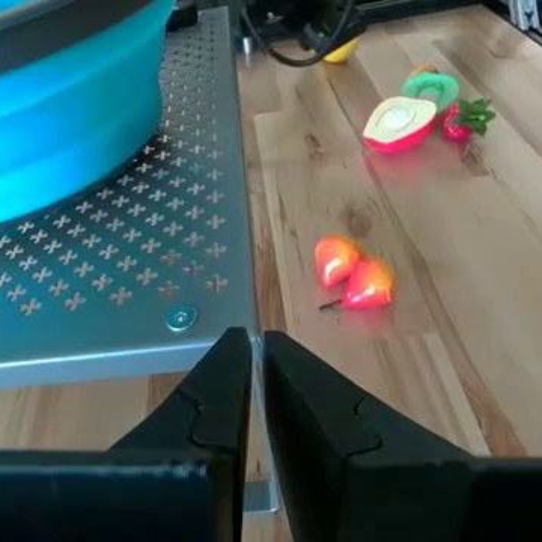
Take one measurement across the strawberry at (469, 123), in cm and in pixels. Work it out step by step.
Real span ≈ 3.2 cm
Edge pixels: (469, 103), (469, 140)
Span in pixels = 140 - 103 = 37 px
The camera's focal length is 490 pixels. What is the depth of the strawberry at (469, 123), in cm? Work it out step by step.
Distance from the camera = focal length · real span / span in pixels = 490 · 3.2 / 37 = 42.4 cm
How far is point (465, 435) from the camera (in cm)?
24.3
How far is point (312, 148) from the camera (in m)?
0.46
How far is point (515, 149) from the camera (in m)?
0.41
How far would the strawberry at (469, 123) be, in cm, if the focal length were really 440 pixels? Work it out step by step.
Distance from the camera = focal length · real span / span in pixels = 440 · 3.2 / 37 = 38.1 cm
